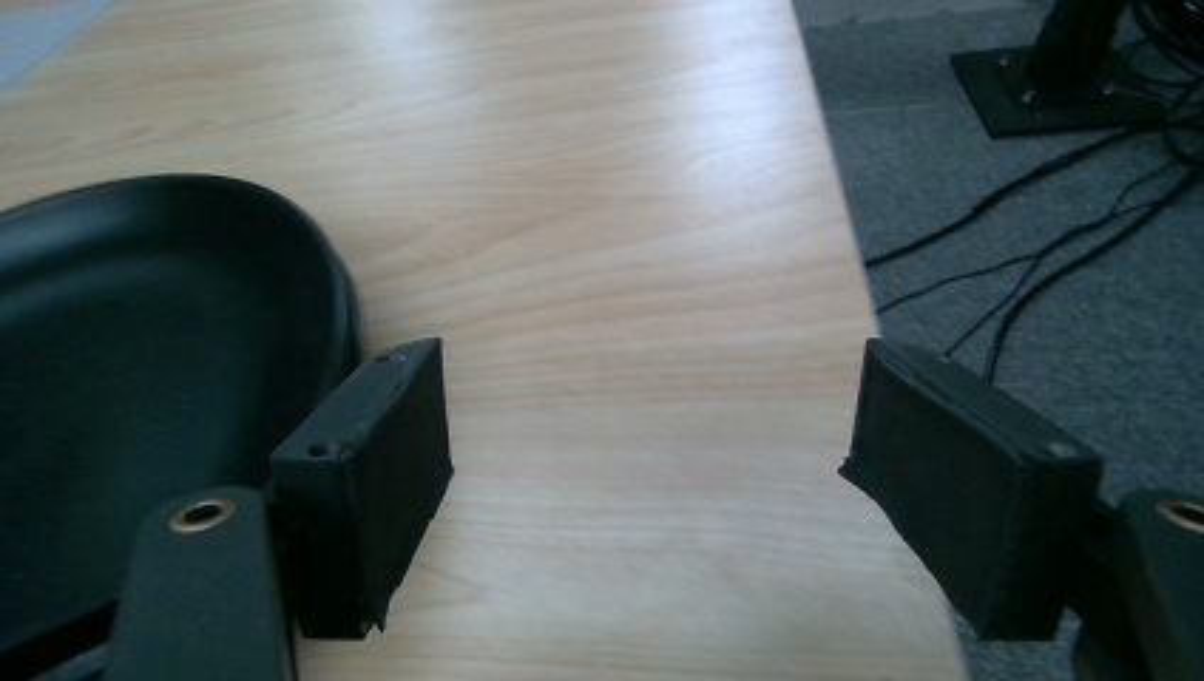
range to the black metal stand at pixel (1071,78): 1184 millimetres.
